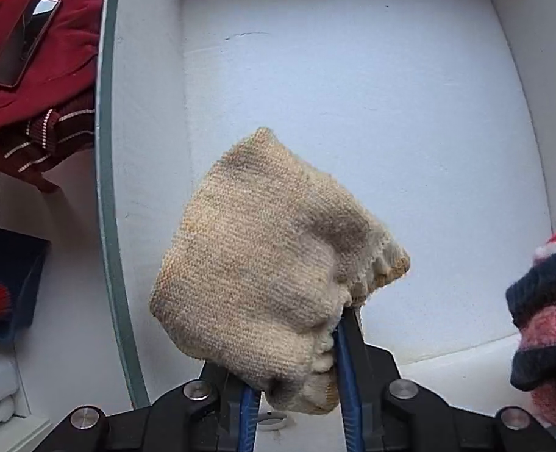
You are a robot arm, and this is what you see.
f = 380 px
**what depth is the spot at pixel (164, 348) at
Report lengths in inches. Roughly is fine.**
4 inches

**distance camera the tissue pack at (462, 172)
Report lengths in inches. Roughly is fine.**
not in frame

